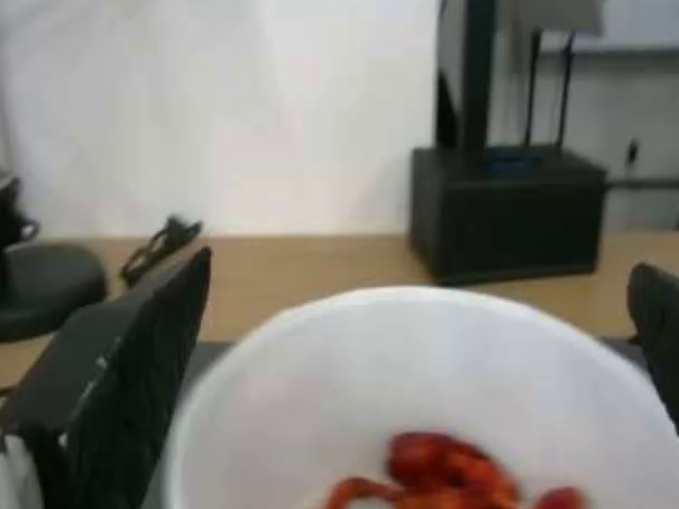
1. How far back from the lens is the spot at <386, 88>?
Close to 69.1 cm.
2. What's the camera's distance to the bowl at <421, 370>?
Somewhere near 33.7 cm.
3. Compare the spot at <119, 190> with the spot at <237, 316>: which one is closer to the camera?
It's the spot at <237, 316>.
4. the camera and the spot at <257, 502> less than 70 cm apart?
yes
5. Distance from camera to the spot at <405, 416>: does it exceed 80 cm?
no
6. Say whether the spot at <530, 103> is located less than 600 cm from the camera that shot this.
yes
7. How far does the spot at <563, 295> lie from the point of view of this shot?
Maybe 56.5 cm.
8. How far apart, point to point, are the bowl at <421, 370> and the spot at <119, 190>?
Roughly 52.1 cm in a straight line.
